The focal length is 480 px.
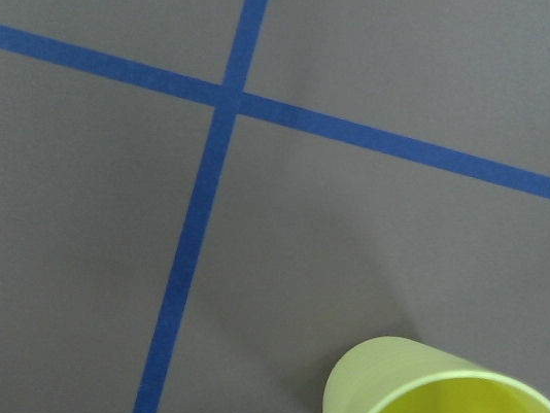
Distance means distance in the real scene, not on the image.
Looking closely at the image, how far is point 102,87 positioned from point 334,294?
5.28 inches

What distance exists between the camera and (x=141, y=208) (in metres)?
0.208

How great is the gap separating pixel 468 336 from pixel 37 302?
188 mm

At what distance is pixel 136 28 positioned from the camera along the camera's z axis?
8.30 inches

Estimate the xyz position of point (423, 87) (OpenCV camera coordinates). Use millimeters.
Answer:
(67, -54, 214)

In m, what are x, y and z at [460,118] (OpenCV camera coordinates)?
(0.084, -0.040, 0.214)

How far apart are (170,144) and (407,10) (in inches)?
4.79

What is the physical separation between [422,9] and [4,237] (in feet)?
0.680

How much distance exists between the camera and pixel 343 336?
0.210 meters

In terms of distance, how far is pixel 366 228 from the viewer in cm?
21.1

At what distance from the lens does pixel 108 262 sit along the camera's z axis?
0.207m

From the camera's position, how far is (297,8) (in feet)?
0.700

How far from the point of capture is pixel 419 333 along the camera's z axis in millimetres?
211

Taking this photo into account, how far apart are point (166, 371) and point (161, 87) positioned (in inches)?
4.82

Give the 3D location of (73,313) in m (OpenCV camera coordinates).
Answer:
(-0.085, 0.045, 0.206)

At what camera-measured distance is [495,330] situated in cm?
21.2

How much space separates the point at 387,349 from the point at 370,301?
24 millimetres

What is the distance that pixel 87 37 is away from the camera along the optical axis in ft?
0.689
